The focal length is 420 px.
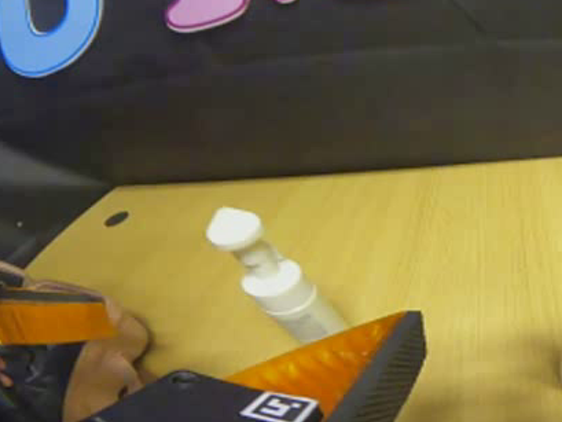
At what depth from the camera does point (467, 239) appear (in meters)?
0.400

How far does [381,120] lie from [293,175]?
0.193 m

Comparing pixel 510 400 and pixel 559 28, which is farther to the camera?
pixel 559 28

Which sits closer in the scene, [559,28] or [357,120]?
[559,28]

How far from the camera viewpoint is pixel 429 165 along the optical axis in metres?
0.549

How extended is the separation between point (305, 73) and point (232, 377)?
467 mm

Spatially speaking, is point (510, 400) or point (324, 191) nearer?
point (510, 400)

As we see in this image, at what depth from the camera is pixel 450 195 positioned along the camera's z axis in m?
0.478

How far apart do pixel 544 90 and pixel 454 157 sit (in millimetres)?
163

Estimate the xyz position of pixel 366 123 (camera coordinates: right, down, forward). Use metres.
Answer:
(0.111, -0.131, 0.534)

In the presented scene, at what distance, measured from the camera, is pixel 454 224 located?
42.8cm

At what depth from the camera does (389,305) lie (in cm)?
37.3

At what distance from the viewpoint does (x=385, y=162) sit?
22.50 inches

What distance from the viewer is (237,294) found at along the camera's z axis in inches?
19.61

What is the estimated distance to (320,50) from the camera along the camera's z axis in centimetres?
47.5

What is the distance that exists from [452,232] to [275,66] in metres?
0.325

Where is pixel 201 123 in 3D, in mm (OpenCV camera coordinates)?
(-143, -145, 638)

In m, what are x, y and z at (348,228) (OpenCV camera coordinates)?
(0.085, 0.024, 0.507)

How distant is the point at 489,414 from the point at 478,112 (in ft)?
1.311

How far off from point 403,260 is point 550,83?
0.295m

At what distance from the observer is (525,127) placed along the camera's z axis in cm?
44.7

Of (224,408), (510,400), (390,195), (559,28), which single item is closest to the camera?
(224,408)

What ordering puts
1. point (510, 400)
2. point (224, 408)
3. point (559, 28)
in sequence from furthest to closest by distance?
point (559, 28), point (510, 400), point (224, 408)
